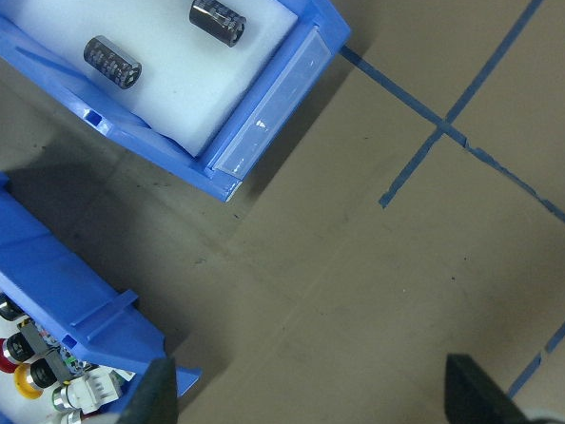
1. Depth order question: does the spot at pixel x=366, y=330 come after the spot at pixel x=4, y=258 going away from the camera?
Yes
2. Which one is farther, camera-wise: the spot at pixel x=82, y=126 or the spot at pixel x=148, y=376?
spot at pixel x=82, y=126
3. Say which is more distant from the camera: the spot at pixel x=484, y=228 or the spot at pixel x=1, y=288.
spot at pixel x=484, y=228
4. How much distance separates the camera from the spot at pixel x=265, y=21, in centimeters? Number only.
42.1
5. In the actual world, the spot at pixel x=1, y=288 is how far from the spot at pixel x=4, y=258, in centimeters? Number only.
3.5
